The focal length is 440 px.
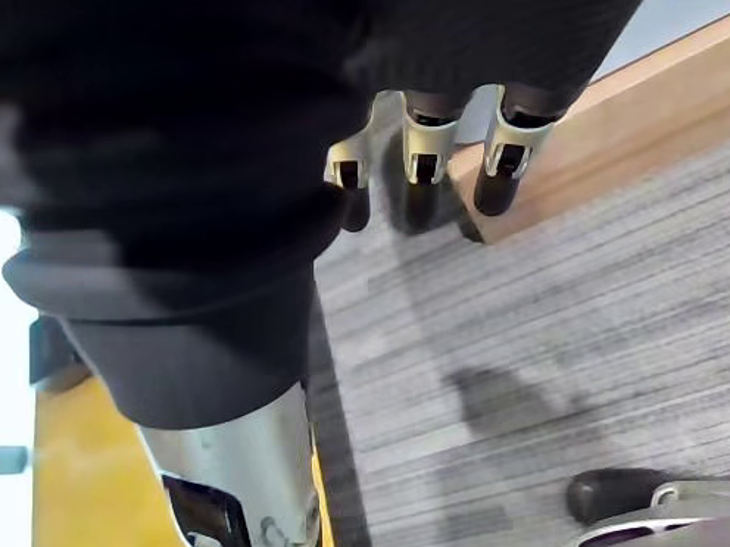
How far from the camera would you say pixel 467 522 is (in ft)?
1.783

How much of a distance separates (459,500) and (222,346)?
583 mm

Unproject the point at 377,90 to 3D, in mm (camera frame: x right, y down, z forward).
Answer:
(2, -30, 77)

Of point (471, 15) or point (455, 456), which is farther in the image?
point (455, 456)

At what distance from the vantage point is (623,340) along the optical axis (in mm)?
537

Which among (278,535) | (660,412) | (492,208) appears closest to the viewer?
(278,535)

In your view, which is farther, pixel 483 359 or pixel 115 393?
pixel 483 359

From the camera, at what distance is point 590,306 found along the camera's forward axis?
565 millimetres

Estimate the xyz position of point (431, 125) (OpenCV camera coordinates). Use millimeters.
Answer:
(20, -45, 143)

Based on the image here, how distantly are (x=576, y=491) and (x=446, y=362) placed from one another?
0.718 feet

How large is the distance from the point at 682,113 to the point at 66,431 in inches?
33.11

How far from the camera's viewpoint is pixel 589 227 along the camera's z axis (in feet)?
1.958

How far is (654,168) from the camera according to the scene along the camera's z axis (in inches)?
22.79

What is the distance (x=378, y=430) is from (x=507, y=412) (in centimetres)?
18.2

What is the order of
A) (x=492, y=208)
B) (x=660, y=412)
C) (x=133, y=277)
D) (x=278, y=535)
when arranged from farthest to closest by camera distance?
(x=660, y=412)
(x=492, y=208)
(x=278, y=535)
(x=133, y=277)

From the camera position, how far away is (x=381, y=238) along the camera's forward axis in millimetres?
735

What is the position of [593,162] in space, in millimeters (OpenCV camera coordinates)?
(260, -125, 532)

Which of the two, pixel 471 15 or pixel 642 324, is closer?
pixel 471 15

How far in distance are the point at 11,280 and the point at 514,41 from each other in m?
0.081

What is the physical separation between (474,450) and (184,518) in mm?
544

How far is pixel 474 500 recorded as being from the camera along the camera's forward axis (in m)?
0.548

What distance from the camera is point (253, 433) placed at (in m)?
0.078

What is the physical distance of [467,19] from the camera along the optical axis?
0.068m
